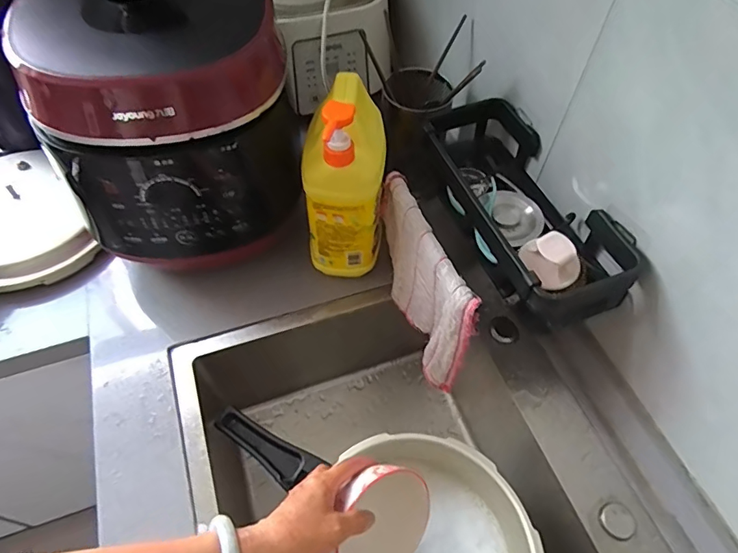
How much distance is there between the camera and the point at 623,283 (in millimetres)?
473

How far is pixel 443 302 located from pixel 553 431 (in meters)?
0.22

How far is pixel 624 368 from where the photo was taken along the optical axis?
530 mm

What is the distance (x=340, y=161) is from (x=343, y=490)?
32.6 centimetres

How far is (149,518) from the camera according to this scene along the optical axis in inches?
19.71

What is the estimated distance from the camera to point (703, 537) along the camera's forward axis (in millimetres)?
487

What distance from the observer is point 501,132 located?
0.65 m

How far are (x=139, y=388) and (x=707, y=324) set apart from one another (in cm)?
60.9

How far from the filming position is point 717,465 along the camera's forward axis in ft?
1.53

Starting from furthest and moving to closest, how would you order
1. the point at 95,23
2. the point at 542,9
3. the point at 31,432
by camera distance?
the point at 31,432 → the point at 542,9 → the point at 95,23

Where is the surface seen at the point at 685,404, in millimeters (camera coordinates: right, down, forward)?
(314, 128, 483)

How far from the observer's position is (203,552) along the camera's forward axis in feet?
1.22

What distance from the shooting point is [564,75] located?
523mm

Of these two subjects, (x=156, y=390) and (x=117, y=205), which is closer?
(x=117, y=205)

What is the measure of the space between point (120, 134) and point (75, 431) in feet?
2.04

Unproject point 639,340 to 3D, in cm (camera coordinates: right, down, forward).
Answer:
(28.3, 6.7, 50.9)

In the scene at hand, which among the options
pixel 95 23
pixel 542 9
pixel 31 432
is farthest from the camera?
pixel 31 432

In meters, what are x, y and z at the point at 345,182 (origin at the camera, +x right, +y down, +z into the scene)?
(-0.026, -0.102, 0.527)

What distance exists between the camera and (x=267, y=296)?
697 millimetres

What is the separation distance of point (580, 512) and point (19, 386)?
810 mm

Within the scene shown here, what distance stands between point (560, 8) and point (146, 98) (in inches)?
16.81

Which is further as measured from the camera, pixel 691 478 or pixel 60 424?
pixel 60 424
